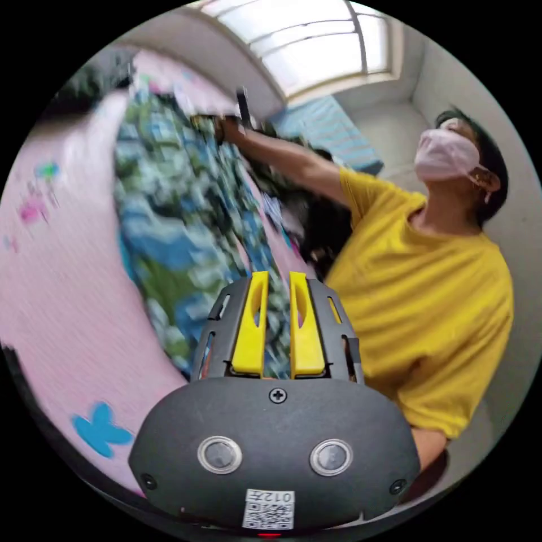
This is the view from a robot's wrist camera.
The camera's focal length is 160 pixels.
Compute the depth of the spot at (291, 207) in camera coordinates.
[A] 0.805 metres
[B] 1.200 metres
A

